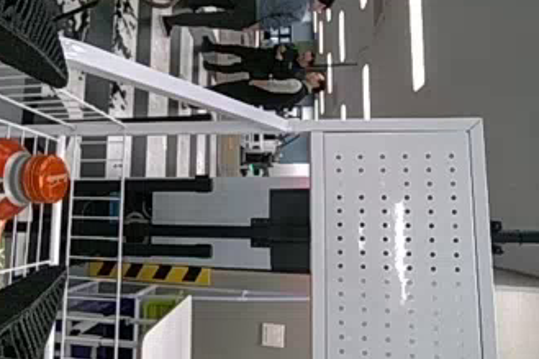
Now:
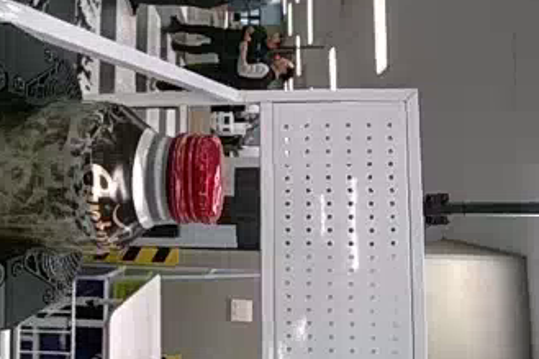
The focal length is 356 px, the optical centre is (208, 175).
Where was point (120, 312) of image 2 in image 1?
[151, 335]
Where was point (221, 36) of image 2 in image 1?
[252, 55]
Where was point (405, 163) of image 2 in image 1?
[470, 196]
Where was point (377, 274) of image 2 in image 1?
[441, 318]
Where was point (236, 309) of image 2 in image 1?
[267, 333]
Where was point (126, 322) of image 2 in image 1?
[157, 346]
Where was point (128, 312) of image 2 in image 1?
[159, 335]
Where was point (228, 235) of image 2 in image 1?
[262, 257]
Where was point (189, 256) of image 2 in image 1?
[220, 276]
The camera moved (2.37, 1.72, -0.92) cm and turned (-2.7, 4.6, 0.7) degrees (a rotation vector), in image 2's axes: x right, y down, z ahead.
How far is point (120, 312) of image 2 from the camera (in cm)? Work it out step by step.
Match in image 1: (151, 335)
Lens distortion: small
Corrected for the turn = (151, 335) rotated by (2.7, -4.6, -0.7) degrees = (125, 318)
Parallax in y = 318 - 312 = 6 px, too small to triangulate
Estimated depth ≈ 118.8 cm
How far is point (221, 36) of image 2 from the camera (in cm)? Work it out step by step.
Match in image 1: (252, 55)
Lens distortion: small
Corrected for the turn = (252, 55) rotated by (2.7, -4.6, -0.7) degrees = (222, 36)
Parallax in x = 222 - 221 = 1 px, too small to triangulate
Estimated depth ≈ 505.6 cm
